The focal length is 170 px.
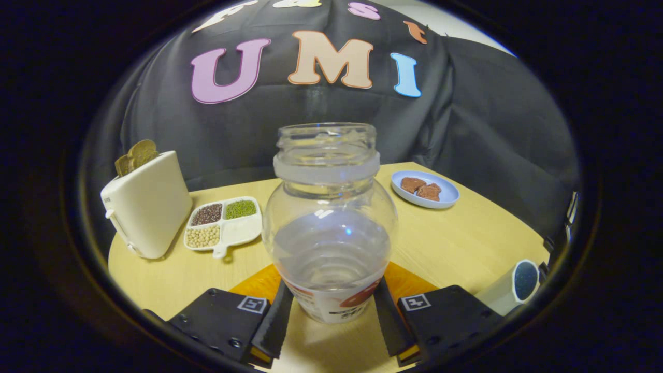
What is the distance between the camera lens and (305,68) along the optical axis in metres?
0.404

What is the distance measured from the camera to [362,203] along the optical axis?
2.84 inches

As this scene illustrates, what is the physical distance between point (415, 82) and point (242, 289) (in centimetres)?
87.7

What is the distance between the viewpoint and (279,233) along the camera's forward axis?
0.070 metres

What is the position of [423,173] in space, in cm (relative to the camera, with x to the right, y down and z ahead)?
(27.0, -6.8, 46.6)

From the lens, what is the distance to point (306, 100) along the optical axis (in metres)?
0.477

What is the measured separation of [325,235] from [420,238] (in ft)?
0.849

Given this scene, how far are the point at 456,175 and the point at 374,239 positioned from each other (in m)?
0.852

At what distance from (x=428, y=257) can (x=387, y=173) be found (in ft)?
1.173

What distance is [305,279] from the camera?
0.228 ft

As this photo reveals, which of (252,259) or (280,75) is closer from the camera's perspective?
(252,259)

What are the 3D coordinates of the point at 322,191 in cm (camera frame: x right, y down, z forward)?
(-0.5, -0.1, 6.7)

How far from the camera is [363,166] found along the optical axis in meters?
0.066

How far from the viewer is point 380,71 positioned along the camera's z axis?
18.92 inches

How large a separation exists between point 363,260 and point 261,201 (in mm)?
303

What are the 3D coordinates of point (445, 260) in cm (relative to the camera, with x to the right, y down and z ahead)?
(17.4, 12.2, 20.8)

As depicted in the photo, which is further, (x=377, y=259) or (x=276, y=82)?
(x=276, y=82)

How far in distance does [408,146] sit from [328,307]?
0.748 meters

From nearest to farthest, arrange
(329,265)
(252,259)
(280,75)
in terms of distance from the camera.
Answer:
(329,265) → (252,259) → (280,75)

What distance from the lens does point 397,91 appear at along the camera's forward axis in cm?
54.3

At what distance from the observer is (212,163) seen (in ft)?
1.465

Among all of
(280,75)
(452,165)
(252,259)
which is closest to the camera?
(252,259)

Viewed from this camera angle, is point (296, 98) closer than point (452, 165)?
Yes
